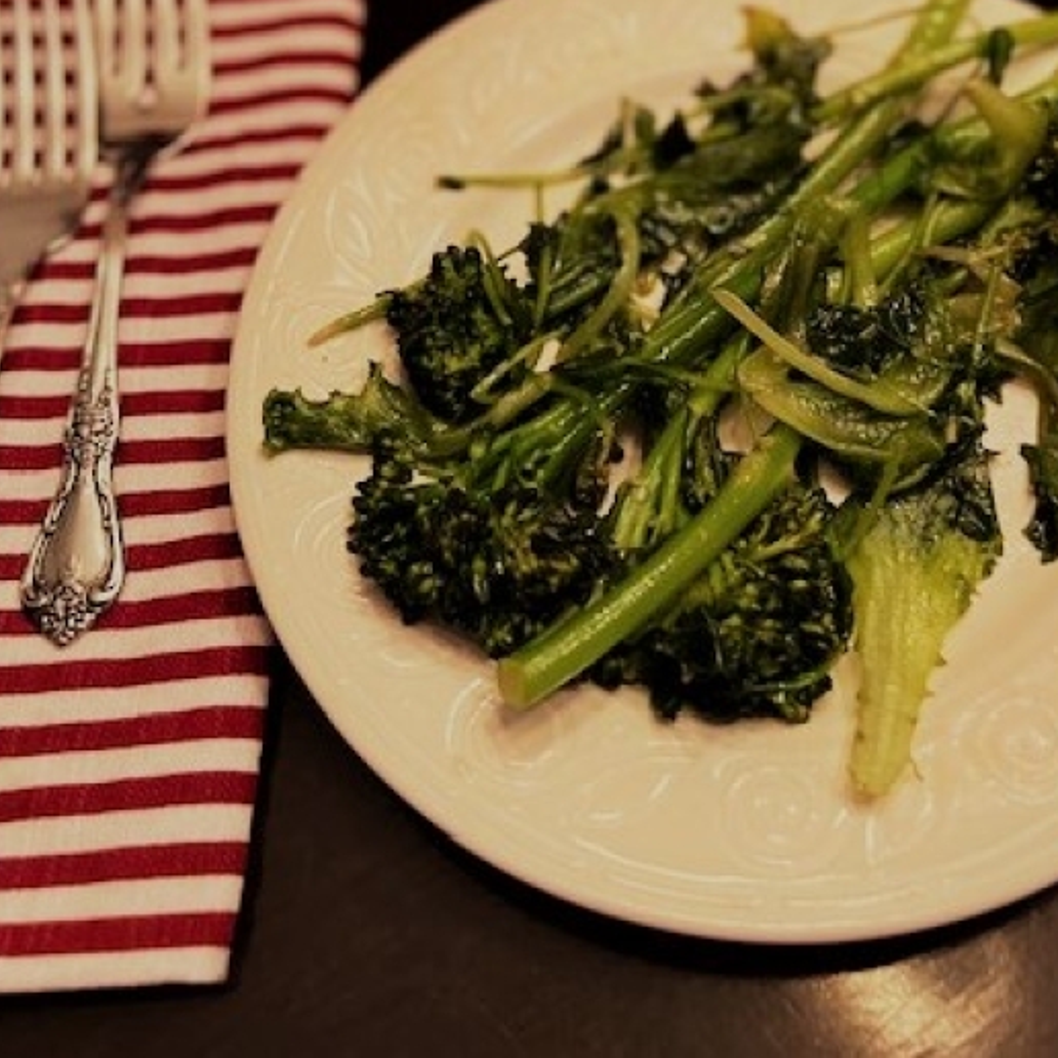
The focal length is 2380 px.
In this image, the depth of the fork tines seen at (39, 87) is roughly 23 inches.
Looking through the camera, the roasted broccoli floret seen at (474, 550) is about 19 inches away.
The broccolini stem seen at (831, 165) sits 22 inches from the camera.
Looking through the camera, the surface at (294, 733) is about 20 inches away.
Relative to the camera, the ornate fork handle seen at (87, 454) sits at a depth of 21 inches.
